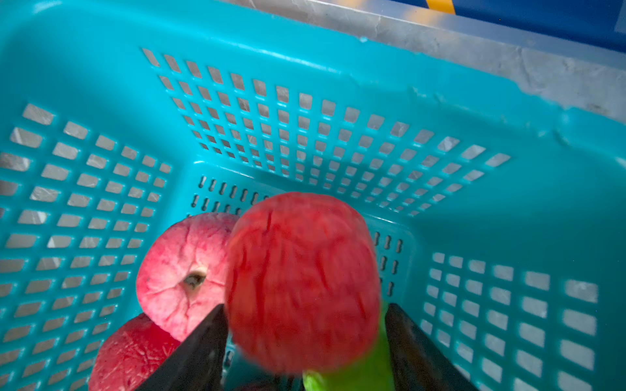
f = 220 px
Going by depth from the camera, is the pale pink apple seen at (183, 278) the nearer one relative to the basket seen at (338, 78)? No.
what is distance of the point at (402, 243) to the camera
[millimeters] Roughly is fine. 176 millimeters.
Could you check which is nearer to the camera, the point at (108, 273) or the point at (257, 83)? The point at (257, 83).
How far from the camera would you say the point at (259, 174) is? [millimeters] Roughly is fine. 182 millimeters.
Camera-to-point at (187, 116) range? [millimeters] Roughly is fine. 145 millimeters.
